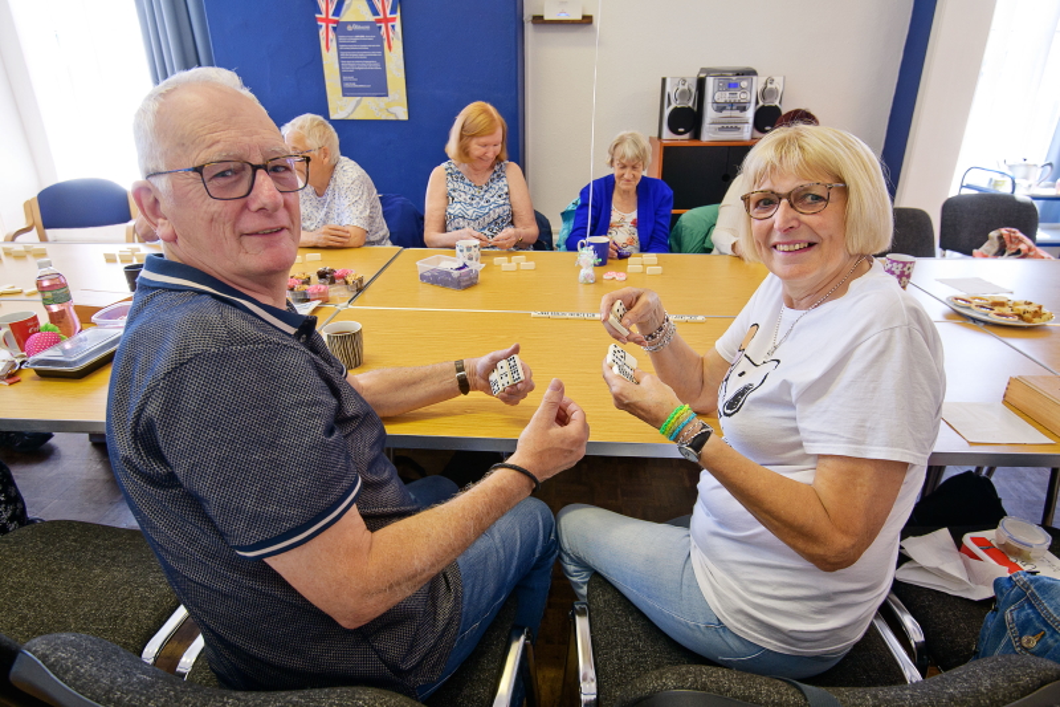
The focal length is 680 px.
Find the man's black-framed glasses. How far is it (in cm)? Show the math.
Pixel: (247, 174)
Opposite edges: (149, 178), (308, 173)
Apparent span = sqrt((308 - 149)**2 + (178 - 173)**2) = 159 px
Actual span ~ 19.2 cm
Distance from the camera = focal length * actual span / apparent span = 680 * 19.2 / 159 = 82.1 cm
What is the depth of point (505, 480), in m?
0.89
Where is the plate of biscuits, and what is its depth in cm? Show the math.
Pixel: (1001, 309)
Opposite edges: (946, 301), (1052, 317)
Apparent span = sqrt((1052 - 946)**2 + (317 - 301)**2) = 107 px
Actual span ~ 24.0 cm
Distance from the camera = focal length * actual span / apparent span = 680 * 24.0 / 107 = 152.5 cm
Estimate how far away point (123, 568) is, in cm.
106.9
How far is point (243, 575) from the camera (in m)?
0.73
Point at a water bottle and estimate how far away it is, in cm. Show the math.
Pixel: (57, 299)
Opposite edges: (41, 259), (72, 334)
Apparent span = sqrt((72 - 41)**2 + (334 - 259)**2) = 81 px
Actual span ~ 17.4 cm
Distance from the camera = focal length * actual span / apparent span = 680 * 17.4 / 81 = 146.1 cm
